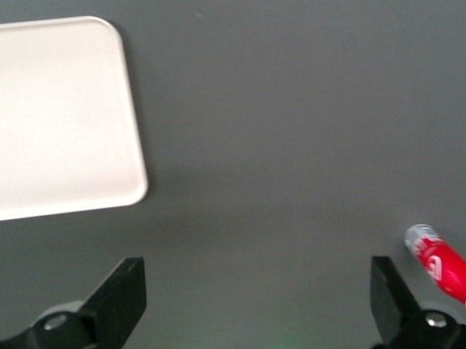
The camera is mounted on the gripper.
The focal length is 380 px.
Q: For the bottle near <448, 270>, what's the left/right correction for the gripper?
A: Right: 235 mm
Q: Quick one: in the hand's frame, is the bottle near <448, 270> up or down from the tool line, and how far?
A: Down: 174 mm
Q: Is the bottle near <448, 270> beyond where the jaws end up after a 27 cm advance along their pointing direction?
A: Yep
